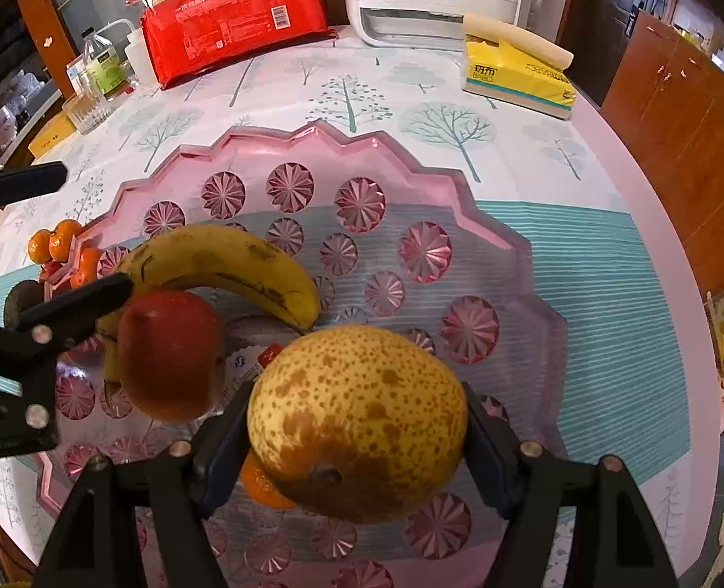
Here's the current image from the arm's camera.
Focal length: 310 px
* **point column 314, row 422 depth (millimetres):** 71
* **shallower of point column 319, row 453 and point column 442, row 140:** point column 319, row 453
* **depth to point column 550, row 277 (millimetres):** 186
